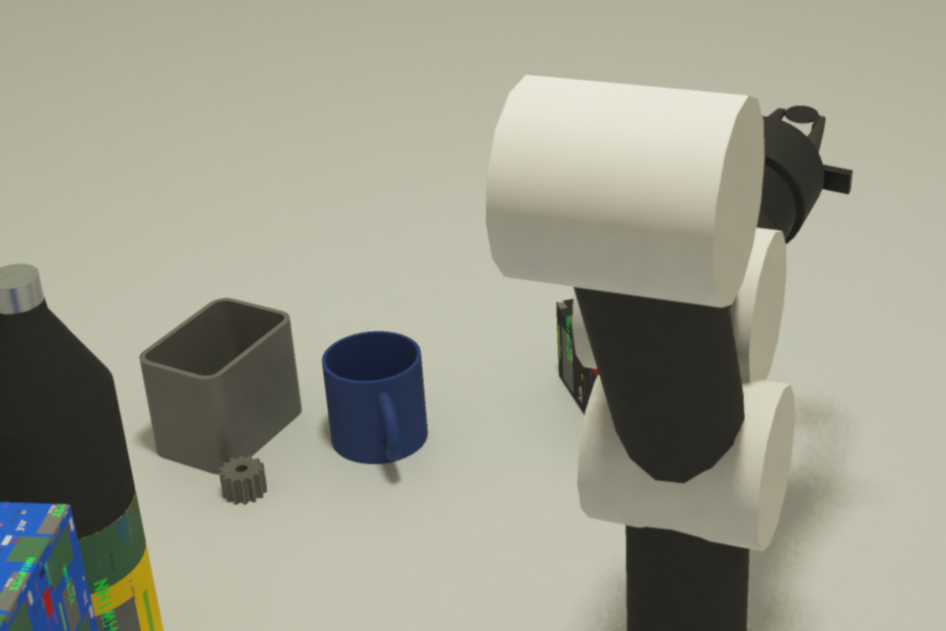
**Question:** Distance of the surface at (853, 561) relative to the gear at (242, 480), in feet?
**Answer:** 1.5 feet

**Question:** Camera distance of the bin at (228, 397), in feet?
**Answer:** 4.1 feet

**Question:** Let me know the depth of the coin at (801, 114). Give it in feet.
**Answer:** 3.6 feet

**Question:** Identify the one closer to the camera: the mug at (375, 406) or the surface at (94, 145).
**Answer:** the mug at (375, 406)

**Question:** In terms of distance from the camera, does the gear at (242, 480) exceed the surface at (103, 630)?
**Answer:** yes

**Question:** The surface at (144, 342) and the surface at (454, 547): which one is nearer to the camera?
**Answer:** the surface at (454, 547)

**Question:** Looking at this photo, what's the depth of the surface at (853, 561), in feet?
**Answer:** 3.7 feet

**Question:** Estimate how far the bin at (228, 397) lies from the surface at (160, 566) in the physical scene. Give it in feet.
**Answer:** 0.5 feet

